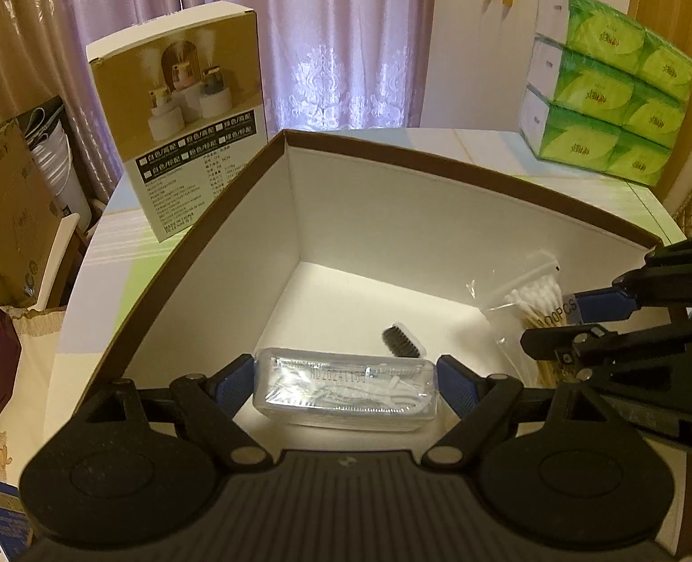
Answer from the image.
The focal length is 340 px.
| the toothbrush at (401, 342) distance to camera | 21.8 cm |
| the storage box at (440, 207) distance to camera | 18.8 cm |
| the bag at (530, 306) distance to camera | 17.1 cm |
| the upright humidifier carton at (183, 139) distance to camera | 23.2 cm |
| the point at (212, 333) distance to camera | 16.1 cm |
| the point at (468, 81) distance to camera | 86.4 cm |
